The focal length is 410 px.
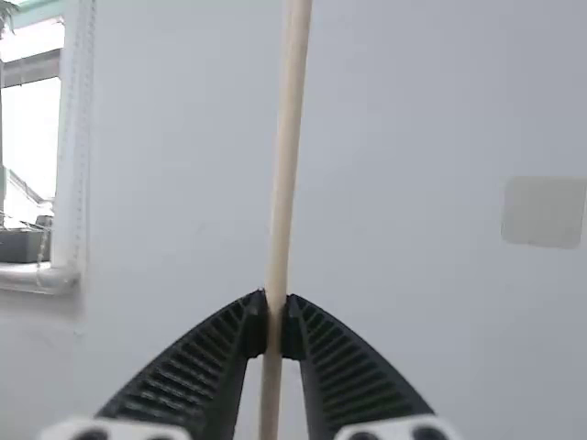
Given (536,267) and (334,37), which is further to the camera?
(334,37)

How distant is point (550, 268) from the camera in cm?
33.9

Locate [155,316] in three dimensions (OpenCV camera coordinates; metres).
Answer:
(-0.181, 0.117, 0.510)

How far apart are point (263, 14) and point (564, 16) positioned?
0.279 meters

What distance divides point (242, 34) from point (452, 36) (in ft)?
0.713

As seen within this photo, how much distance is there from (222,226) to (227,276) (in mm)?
56

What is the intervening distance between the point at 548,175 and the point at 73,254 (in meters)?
0.551

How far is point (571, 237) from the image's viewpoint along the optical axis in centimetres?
33.0

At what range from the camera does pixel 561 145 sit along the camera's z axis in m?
0.332

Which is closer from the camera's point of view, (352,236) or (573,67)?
(573,67)

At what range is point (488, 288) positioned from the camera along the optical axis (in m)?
0.361

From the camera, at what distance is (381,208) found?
39.7cm

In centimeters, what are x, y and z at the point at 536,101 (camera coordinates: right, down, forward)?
(19.1, -9.9, 34.1)

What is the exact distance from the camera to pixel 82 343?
0.557m

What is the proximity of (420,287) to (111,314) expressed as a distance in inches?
15.39

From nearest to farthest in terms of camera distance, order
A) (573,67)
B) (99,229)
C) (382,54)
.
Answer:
(573,67)
(382,54)
(99,229)

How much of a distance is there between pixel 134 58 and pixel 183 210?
19.7 centimetres

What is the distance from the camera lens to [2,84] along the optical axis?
1.961ft

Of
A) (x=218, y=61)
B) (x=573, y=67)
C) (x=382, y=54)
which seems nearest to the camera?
(x=573, y=67)

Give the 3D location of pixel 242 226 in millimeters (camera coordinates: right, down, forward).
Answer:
(-67, 6, 458)

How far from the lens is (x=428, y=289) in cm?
38.3

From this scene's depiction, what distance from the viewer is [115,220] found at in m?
0.525
